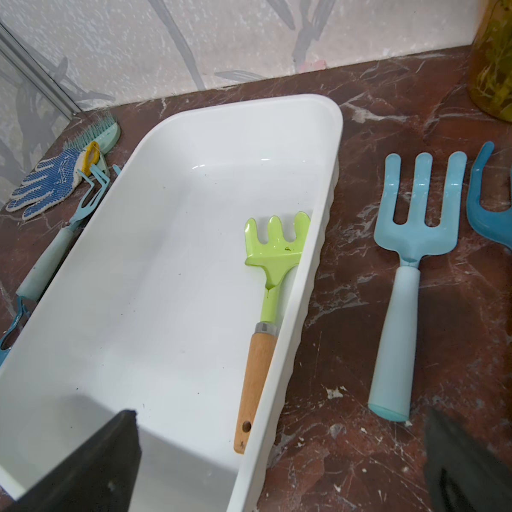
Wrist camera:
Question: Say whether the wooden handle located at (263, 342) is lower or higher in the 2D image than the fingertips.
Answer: higher

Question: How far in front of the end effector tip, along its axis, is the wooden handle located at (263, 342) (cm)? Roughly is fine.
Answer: 12

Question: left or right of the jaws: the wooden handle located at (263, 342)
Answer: left

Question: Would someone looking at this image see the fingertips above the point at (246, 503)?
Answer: yes

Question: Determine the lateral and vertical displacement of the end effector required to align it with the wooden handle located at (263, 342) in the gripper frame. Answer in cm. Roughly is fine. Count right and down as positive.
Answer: -1, 7

